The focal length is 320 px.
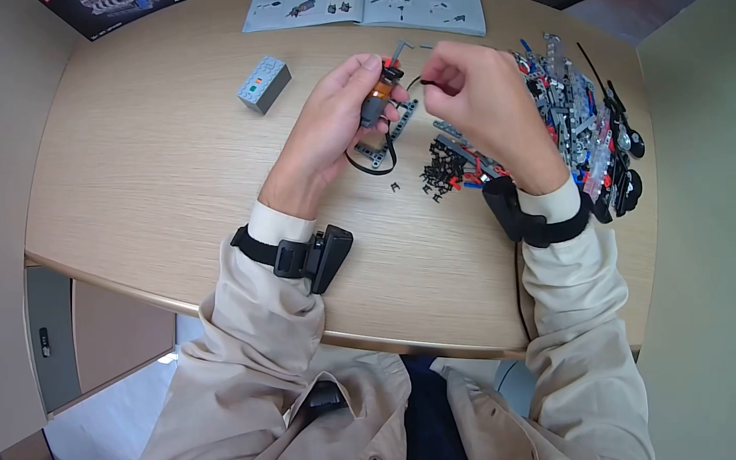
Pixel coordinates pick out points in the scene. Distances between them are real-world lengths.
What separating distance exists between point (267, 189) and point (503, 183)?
21.5cm

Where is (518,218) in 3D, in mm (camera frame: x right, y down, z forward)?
(140, -11, 274)

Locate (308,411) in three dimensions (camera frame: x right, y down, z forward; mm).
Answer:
(-68, 204, 313)

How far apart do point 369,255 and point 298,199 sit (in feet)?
0.415

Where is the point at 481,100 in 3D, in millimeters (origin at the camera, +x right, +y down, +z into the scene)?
(85, -98, 214)

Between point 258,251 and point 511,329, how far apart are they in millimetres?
313

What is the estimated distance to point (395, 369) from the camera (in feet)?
1.289

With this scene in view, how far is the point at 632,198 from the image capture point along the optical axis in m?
0.362

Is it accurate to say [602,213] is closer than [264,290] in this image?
No

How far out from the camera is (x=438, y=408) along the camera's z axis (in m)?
0.321

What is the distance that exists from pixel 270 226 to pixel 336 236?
0.222 ft

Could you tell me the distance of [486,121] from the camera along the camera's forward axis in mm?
218

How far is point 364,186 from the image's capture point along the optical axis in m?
0.370

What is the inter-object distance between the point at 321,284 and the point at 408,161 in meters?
0.173

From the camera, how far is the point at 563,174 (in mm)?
215

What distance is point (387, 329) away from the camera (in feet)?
1.200

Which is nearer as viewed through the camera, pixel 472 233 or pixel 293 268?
pixel 293 268

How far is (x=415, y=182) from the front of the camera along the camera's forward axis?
1.204 feet

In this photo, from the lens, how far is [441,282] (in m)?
0.366

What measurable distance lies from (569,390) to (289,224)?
0.310 m

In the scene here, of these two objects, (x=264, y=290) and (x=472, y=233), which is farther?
(x=472, y=233)
